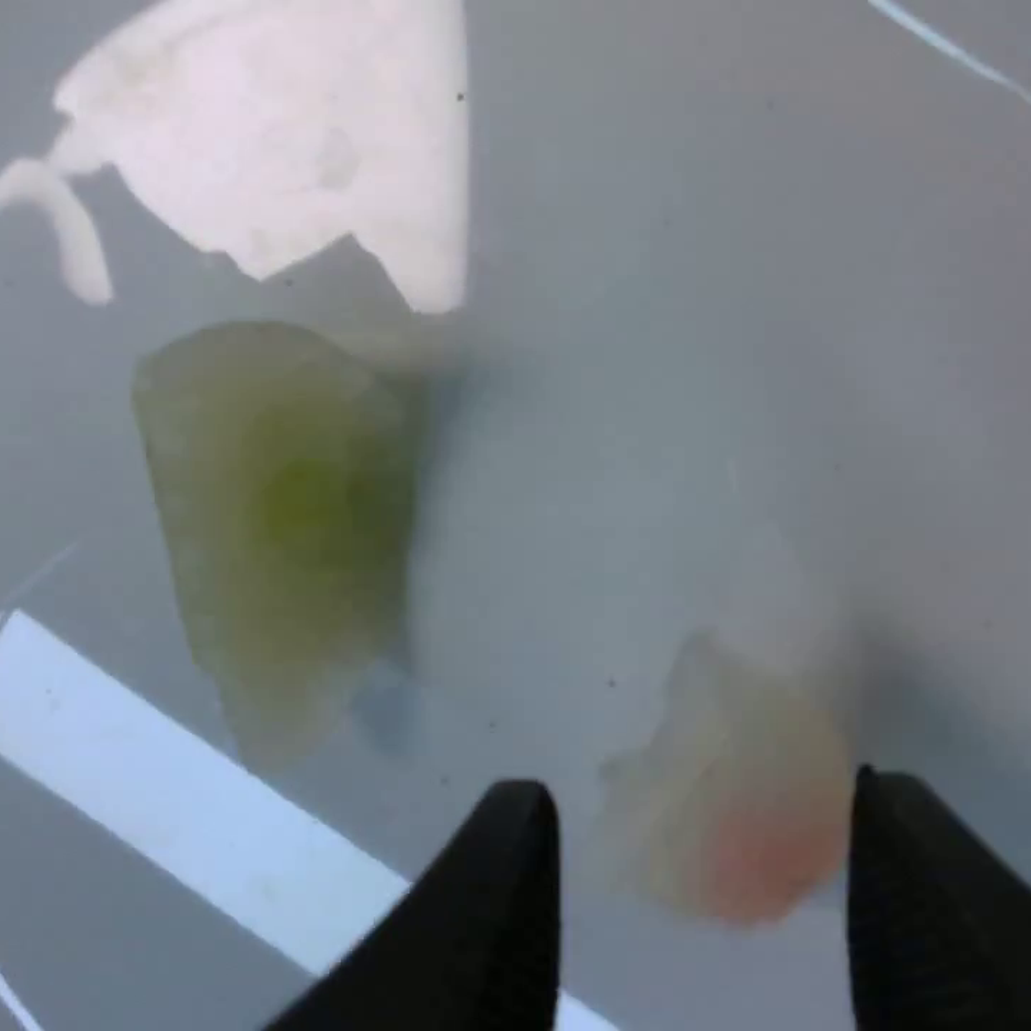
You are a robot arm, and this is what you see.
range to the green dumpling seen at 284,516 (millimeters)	178
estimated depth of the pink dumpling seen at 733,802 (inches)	6.9
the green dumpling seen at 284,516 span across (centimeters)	3.7
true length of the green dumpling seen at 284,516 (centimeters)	5.5
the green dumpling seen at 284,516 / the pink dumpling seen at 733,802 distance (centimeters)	7.3
